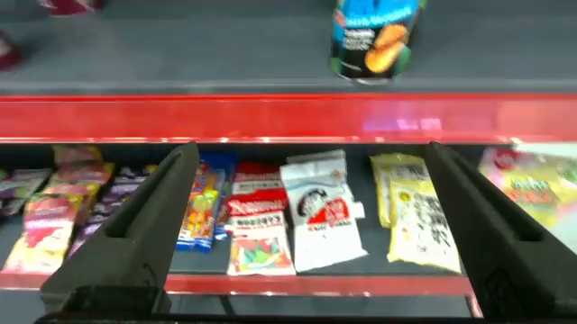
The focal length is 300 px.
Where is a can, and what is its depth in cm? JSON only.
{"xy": [373, 22], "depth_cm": 20.6}
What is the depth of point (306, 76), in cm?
24.6
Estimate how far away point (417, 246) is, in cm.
56.9
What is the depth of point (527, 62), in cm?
25.4
